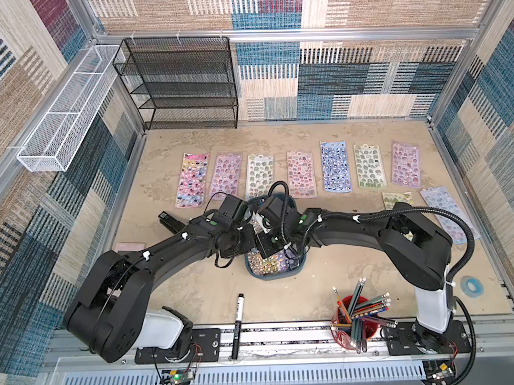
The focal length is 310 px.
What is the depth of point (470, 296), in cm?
82.0
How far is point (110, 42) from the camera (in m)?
0.942
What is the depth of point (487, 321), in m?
0.791
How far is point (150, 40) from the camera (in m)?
0.941
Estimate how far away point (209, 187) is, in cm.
103.2
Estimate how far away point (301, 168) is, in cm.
108.6
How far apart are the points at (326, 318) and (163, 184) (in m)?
0.660
